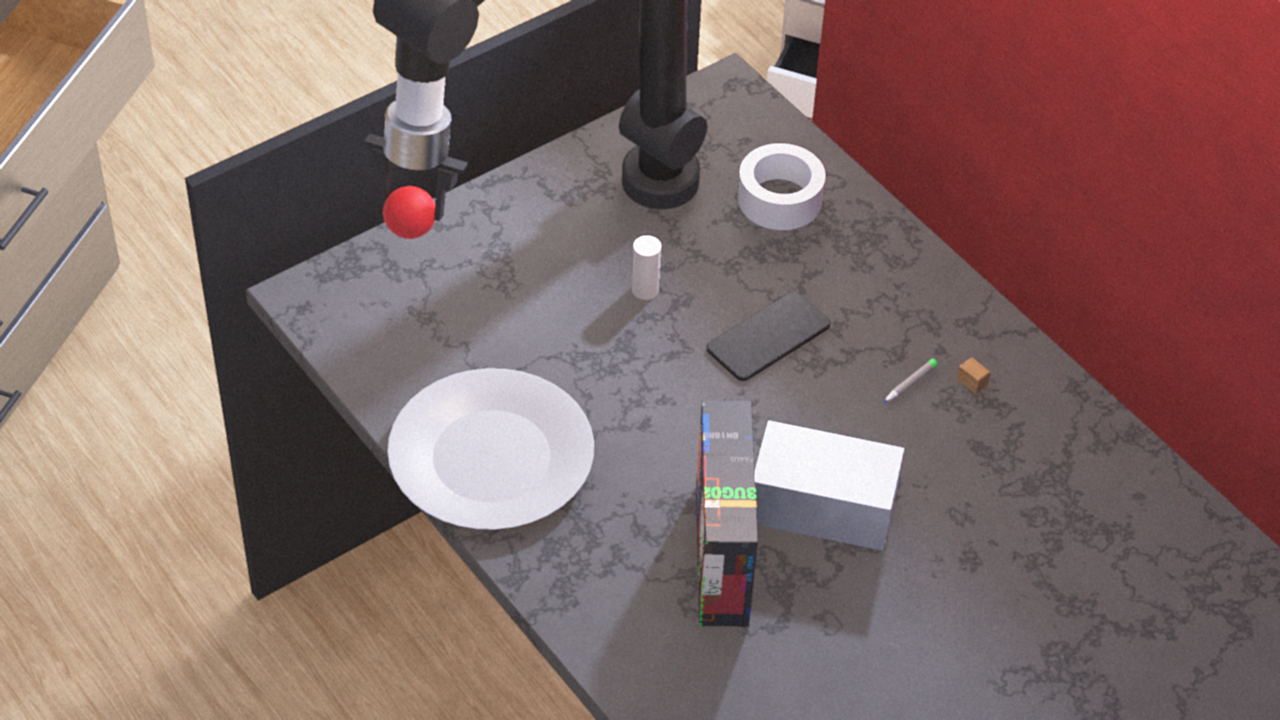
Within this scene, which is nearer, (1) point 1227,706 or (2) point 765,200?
(1) point 1227,706

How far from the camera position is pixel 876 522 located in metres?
2.798

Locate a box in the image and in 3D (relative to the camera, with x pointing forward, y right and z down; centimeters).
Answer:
(826, 485), at (279.5, 21.2, 14.3)

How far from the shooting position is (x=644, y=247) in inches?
119.15

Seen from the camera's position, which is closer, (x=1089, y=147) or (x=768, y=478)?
(x=768, y=478)

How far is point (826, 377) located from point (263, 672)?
3.570 ft

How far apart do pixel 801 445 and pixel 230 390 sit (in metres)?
0.900

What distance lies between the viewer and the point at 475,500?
2862 millimetres

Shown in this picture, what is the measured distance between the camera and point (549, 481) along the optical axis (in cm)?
287.8

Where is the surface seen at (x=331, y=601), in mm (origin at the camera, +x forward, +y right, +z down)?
(3706, -465, 364)

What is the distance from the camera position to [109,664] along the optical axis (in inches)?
142.60

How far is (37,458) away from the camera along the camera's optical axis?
3870 mm

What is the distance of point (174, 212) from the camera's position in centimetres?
422.8

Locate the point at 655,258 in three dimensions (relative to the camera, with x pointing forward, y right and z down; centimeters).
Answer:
(302.7, 1.9, -12.5)

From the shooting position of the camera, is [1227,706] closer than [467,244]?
Yes

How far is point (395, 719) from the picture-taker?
3.573 meters

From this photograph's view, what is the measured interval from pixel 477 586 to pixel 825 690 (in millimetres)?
1119

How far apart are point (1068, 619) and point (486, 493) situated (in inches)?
26.92
